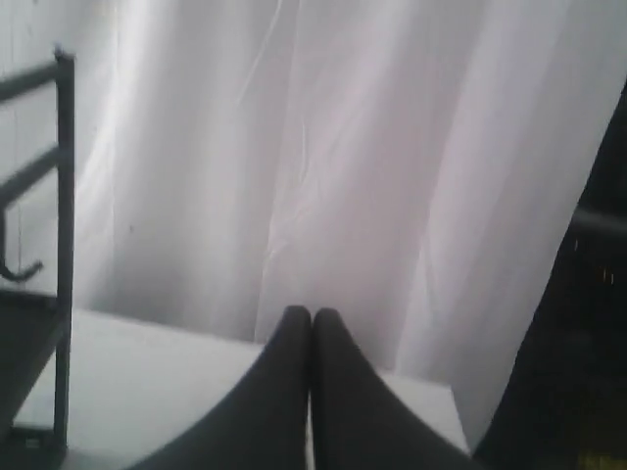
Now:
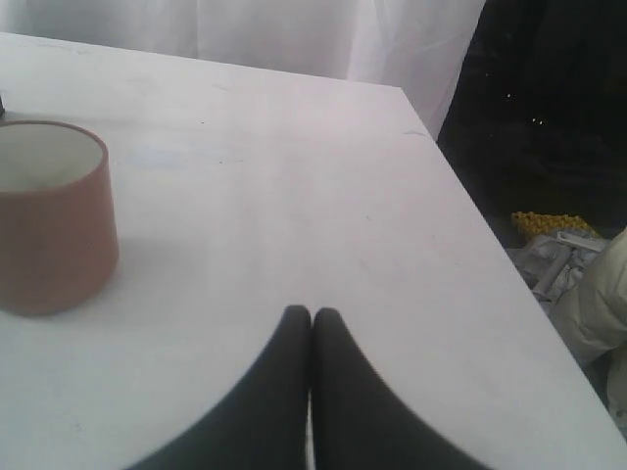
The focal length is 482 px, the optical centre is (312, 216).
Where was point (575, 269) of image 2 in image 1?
out of view
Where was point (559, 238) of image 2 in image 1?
out of view
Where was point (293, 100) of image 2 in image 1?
hidden
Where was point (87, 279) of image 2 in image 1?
out of view
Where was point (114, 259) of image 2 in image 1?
out of view
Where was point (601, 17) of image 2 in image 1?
out of view
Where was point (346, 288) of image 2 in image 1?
out of view
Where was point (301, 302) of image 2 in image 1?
out of view
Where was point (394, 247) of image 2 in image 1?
out of view
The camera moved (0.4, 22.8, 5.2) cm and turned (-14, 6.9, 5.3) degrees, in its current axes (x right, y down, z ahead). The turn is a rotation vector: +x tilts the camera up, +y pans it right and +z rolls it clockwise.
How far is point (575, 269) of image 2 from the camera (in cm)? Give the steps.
Same point in image 1: out of view, so can't triangulate
Depth by eye ≈ 106.7 cm
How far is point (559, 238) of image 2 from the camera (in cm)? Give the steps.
Same point in image 1: out of view, so can't triangulate
Depth by eye ≈ 113.9 cm
